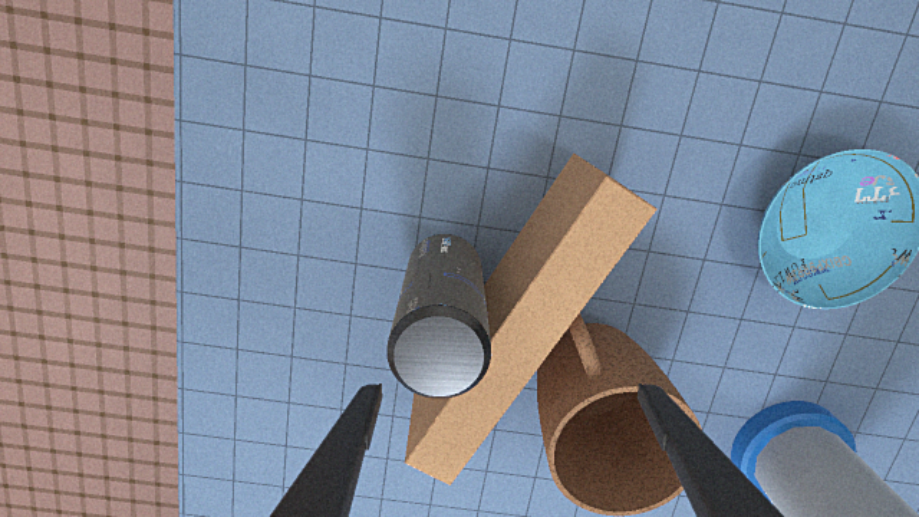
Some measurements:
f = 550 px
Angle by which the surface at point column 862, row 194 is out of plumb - 54 deg
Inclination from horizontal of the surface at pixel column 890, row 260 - 55 deg
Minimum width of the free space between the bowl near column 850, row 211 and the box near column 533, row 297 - 9.3 cm
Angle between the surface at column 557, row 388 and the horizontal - 89 deg
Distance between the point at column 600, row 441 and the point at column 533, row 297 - 16.4 cm
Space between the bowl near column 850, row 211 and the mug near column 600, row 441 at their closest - 9.3 cm
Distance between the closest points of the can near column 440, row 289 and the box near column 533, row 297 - 0.5 cm
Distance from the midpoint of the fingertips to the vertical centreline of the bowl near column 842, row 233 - 23.9 cm
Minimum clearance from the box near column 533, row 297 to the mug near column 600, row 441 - 0.4 cm
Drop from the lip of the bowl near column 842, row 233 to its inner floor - 2.8 cm
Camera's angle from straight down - 19 deg
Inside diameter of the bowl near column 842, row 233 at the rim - 10.7 cm
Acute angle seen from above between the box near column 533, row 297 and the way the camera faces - 32 deg
